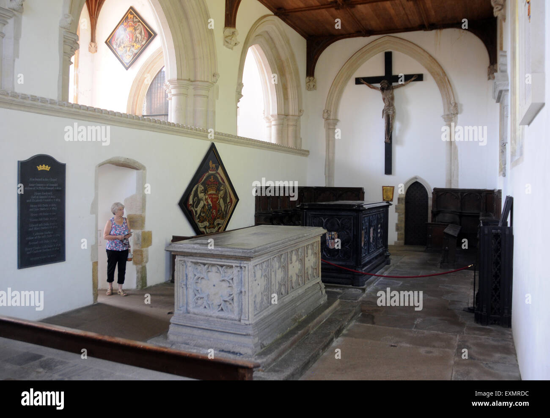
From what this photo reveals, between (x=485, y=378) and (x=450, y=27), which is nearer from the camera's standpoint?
(x=485, y=378)

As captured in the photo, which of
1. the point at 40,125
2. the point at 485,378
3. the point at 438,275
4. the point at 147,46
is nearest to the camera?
the point at 485,378

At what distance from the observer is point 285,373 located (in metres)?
3.25

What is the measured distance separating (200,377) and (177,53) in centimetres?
651

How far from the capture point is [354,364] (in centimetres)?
371

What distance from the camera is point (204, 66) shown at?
8.23 meters

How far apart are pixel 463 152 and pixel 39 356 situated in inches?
418

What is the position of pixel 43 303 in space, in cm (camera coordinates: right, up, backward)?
(-251, -103, -507)

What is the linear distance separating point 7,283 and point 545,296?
15.3ft

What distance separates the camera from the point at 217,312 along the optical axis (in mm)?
3555

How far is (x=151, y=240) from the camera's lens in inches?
268

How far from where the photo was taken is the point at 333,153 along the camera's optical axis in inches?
508

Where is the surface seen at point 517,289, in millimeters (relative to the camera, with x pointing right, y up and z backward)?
(2050, -682, -3969)

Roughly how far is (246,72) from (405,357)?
11603 mm

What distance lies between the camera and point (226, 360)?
2666mm

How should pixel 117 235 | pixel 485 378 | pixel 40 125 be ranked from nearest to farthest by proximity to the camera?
pixel 485 378
pixel 40 125
pixel 117 235

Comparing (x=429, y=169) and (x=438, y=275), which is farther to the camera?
(x=429, y=169)

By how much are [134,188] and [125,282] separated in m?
1.38

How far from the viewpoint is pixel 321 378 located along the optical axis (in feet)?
11.2

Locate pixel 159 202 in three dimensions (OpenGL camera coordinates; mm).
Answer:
(-1705, 97, -6934)

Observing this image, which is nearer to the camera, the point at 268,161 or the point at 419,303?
the point at 419,303

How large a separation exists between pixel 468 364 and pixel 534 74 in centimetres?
240

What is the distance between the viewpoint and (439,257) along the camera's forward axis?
31.8ft
